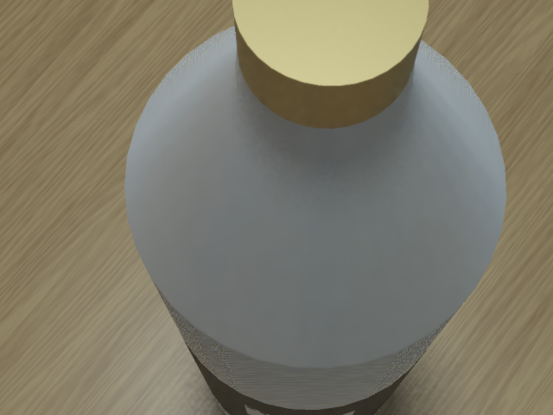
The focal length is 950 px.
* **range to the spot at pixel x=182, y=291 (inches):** 8.1
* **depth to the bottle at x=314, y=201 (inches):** 6.8
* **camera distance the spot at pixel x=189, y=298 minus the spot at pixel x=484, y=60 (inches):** -11.1
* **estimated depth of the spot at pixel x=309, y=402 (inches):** 10.4
